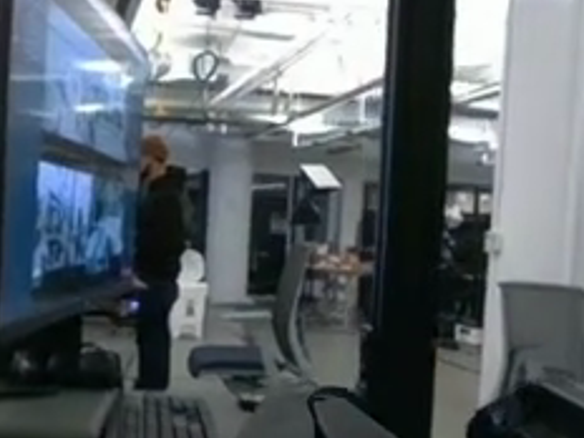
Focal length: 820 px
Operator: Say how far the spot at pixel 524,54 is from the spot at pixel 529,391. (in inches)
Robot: 117.4 inches
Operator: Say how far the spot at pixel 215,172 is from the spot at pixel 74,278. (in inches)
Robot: 150.3 inches
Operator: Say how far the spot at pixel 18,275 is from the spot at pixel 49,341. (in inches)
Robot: 7.9 inches
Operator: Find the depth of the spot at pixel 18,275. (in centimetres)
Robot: 80.3 centimetres
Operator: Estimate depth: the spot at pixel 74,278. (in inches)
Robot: 39.5 inches
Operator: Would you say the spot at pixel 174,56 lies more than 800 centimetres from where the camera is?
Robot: no
